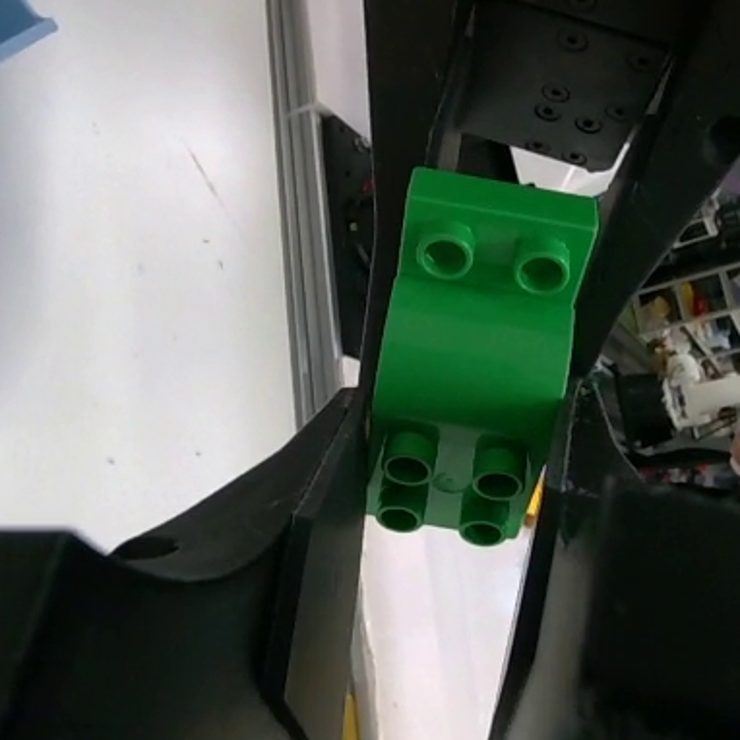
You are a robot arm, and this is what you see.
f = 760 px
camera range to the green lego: 127 millimetres.
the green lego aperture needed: 32 millimetres.
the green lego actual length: 64 millimetres.
